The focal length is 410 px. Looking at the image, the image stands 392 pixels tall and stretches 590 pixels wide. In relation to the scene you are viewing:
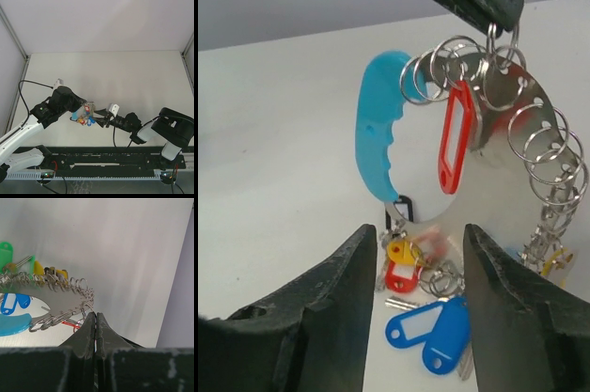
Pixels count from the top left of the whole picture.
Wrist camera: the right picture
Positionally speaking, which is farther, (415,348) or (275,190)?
(275,190)

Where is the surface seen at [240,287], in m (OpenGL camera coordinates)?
(-0.106, -0.063, -0.291)

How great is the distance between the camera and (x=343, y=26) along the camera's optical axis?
63.2 centimetres

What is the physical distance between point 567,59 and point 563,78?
51 millimetres

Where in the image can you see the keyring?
(378, 138)

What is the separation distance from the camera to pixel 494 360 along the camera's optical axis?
0.088 metres

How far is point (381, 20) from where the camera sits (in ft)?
2.121

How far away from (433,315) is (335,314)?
0.666 feet

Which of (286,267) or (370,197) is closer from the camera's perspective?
(286,267)

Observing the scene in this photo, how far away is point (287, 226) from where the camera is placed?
32.8 centimetres

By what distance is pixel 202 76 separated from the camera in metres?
0.489

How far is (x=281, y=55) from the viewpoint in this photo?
524 millimetres

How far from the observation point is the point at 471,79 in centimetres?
14.7

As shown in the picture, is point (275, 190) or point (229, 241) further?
point (275, 190)

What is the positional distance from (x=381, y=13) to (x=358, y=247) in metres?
0.602

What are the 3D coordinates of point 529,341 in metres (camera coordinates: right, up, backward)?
(0.021, -0.022, -0.060)

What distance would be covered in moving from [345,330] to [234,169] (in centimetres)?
32.2

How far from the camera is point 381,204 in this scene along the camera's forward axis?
341 mm

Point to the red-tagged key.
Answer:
(455,138)
